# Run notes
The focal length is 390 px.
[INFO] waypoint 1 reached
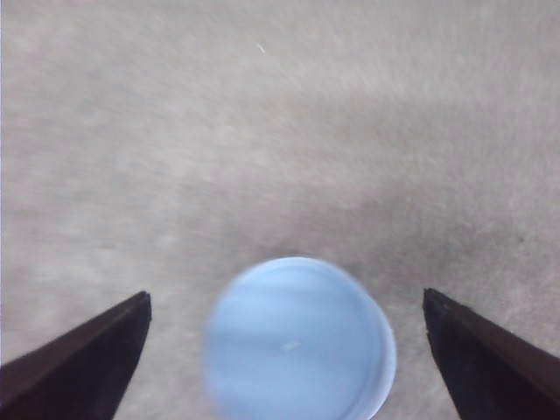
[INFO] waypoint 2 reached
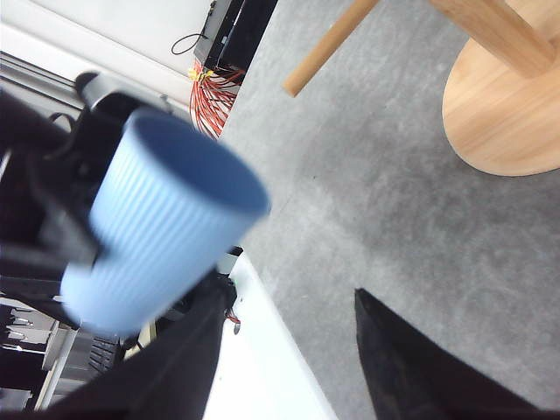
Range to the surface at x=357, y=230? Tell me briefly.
Approximately 383 mm.
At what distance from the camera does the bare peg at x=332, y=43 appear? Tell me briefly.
Roughly 206 mm from the viewpoint.
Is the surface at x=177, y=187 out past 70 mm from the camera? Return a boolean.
True
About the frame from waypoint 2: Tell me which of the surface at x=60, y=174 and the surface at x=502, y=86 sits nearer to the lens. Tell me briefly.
It looks like the surface at x=60, y=174 is nearer.
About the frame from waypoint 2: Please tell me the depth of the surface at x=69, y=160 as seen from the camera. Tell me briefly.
It's about 228 mm away.
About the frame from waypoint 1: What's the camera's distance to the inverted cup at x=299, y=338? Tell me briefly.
Around 123 mm.
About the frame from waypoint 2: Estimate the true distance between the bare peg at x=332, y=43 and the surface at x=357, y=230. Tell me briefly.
Close to 211 mm.
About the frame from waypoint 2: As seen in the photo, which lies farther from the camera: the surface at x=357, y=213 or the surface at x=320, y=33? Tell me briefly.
The surface at x=320, y=33 is deeper.
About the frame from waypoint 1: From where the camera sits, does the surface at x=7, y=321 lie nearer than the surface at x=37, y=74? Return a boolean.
True
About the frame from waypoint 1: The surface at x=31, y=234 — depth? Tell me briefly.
Approximately 273 mm.
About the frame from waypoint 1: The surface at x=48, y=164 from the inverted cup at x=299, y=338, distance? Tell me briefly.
I get 257 mm.
